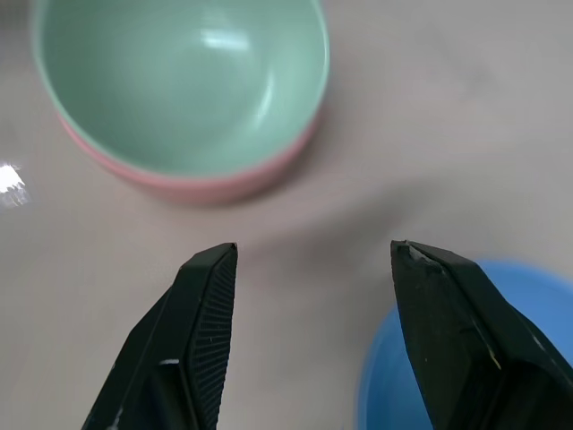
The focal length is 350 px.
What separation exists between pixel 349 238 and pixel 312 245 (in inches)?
0.98

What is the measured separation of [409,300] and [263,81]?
6.84 inches

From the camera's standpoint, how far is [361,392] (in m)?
0.156

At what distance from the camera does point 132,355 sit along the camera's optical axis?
2.38 inches

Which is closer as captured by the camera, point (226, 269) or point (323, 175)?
point (226, 269)

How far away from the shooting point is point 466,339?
6.3 cm

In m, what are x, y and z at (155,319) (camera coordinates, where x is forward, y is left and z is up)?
(0.066, 0.023, -0.020)

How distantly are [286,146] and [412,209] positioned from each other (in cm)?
9.9

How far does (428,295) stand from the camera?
7.6 cm

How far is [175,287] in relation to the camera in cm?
7.2

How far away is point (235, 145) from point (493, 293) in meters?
0.168

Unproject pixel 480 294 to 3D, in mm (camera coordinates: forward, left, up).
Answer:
(67, -39, -16)

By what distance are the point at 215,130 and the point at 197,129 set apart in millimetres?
11

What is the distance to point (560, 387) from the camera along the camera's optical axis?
56 millimetres

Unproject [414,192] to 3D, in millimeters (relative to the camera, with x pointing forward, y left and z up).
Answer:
(238, -93, 14)

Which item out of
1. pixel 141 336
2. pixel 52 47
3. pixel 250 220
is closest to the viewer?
pixel 141 336

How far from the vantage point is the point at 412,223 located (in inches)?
8.93

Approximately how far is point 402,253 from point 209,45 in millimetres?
186

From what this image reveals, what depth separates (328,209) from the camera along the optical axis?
22.0 cm

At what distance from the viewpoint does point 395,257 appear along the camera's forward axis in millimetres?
99

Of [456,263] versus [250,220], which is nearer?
[456,263]

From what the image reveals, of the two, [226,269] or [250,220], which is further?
[250,220]

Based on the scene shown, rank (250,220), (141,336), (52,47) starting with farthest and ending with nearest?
(250,220), (52,47), (141,336)
